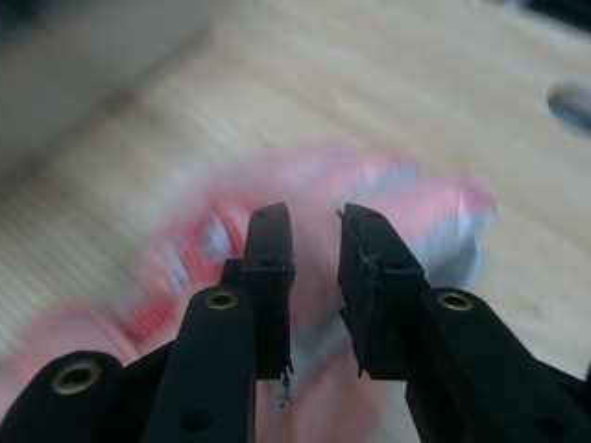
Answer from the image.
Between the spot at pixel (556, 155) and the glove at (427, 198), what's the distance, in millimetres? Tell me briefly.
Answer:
They're about 202 millimetres apart.
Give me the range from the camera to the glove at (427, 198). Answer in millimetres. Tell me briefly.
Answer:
About 114 millimetres.
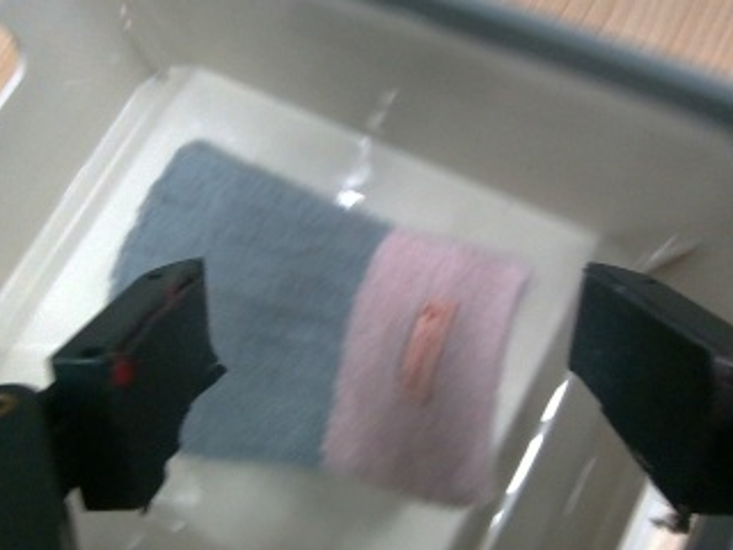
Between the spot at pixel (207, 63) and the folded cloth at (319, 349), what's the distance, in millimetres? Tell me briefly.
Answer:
They're about 153 millimetres apart.
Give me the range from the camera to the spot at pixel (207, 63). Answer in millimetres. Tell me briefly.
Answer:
About 232 millimetres.
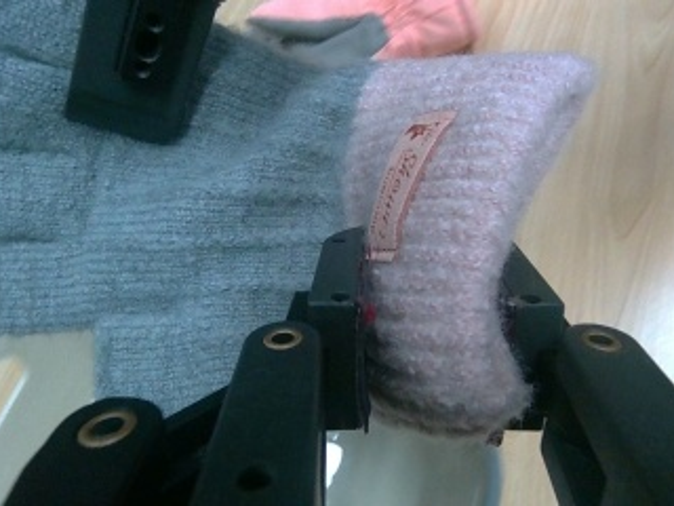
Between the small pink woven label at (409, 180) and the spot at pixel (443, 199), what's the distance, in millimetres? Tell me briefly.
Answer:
They're about 9 millimetres apart.
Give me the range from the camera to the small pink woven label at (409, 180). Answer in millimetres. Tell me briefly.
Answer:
About 90 millimetres.
